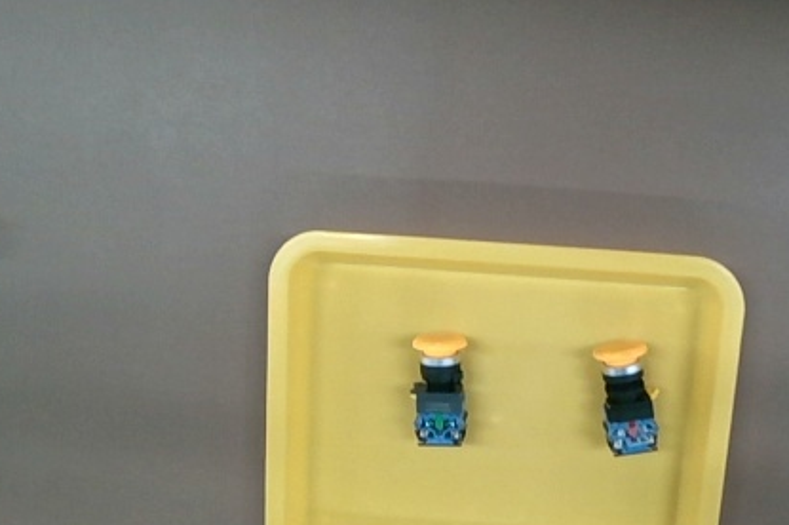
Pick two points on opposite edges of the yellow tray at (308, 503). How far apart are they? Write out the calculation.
Physical span ~ 33.5 cm
Edge pixels: (267, 404), (729, 438)
Span in the image = sqrt((729 - 267)**2 + (438 - 404)**2) = 463 px
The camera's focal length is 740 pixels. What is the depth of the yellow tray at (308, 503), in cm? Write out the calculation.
Depth = focal length * physical span / span in the image = 740 * 33.5 / 463 = 53.5 cm
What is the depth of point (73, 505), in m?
0.587
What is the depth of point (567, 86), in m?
0.517
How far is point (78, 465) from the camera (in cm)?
58.1
